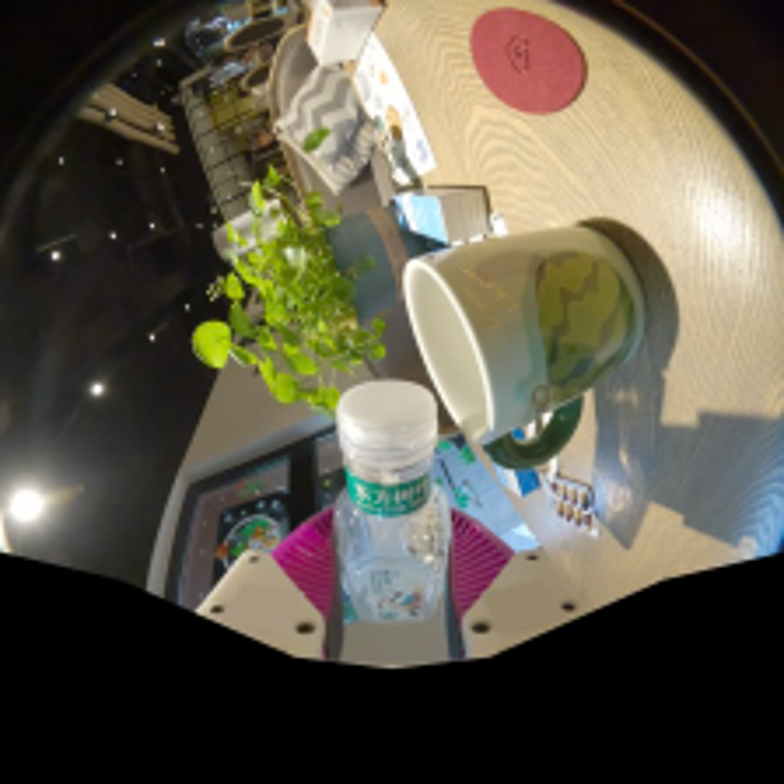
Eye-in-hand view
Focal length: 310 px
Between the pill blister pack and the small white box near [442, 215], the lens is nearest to the small white box.
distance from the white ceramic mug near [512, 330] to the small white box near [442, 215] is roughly 15 cm
